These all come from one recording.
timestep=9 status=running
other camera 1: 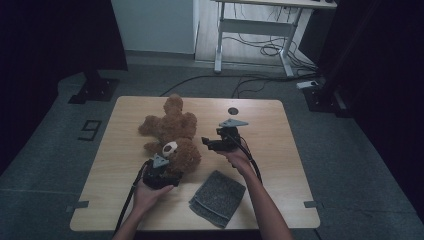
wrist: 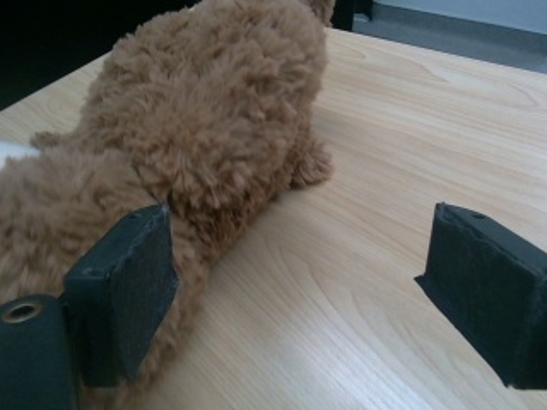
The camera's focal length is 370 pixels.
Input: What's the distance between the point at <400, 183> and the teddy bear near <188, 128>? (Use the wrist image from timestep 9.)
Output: roughly 161 millimetres
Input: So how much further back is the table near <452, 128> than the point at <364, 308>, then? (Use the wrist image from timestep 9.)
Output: roughly 85 millimetres
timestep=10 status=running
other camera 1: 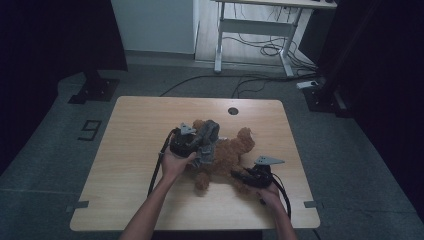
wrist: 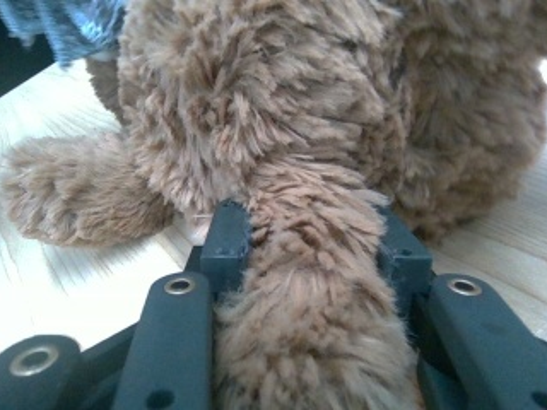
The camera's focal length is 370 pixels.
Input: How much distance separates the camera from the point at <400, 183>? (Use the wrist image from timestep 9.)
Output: roughly 257 millimetres
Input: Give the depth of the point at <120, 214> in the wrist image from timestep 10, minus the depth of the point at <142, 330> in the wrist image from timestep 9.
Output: 84 millimetres
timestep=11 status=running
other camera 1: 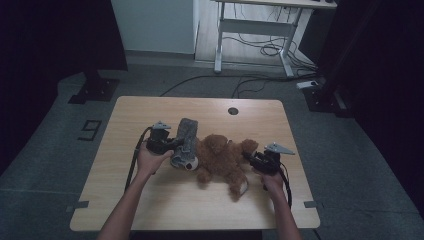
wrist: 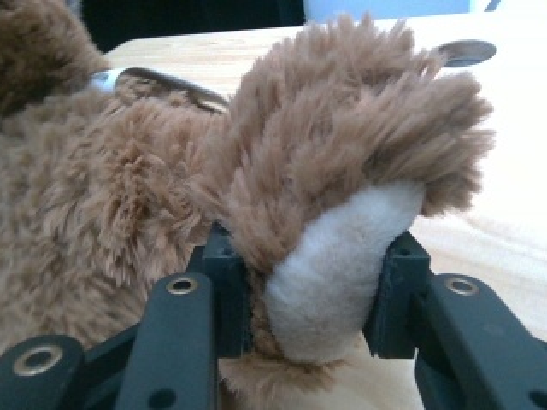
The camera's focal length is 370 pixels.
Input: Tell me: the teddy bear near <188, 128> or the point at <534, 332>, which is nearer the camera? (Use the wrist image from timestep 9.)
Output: the point at <534, 332>
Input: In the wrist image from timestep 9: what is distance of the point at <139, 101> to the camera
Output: roughly 169 millimetres
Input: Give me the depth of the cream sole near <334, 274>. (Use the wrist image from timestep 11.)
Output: roughly 80 millimetres
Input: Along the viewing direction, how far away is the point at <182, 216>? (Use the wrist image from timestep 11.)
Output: roughly 111 millimetres
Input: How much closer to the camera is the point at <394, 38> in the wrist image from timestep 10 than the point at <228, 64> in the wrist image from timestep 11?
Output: 349 millimetres
